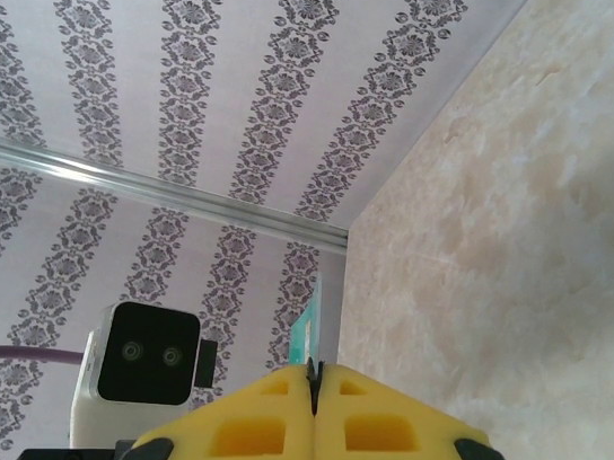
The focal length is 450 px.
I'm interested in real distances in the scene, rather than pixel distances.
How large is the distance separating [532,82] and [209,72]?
0.416m

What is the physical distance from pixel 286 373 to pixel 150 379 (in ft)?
0.430

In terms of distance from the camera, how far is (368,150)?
707mm

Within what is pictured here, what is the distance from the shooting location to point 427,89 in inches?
23.19

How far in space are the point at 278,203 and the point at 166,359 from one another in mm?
680

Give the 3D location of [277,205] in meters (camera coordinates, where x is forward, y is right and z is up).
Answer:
(0.879, -0.059, 0.048)

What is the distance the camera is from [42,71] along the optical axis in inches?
25.75

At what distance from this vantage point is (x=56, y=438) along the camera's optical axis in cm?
64.2

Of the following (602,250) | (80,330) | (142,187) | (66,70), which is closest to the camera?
(602,250)

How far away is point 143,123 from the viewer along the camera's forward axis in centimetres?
72.3

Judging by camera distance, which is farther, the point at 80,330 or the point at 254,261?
the point at 254,261

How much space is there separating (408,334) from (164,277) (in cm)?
46.9

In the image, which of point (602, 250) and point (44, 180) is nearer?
point (602, 250)

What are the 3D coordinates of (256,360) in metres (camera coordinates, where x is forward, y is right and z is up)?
(0.778, -0.087, -0.227)

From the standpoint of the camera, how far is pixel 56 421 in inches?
25.62

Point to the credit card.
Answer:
(316, 325)

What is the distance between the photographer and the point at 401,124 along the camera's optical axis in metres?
0.650

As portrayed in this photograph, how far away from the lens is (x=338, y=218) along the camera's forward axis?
884 mm
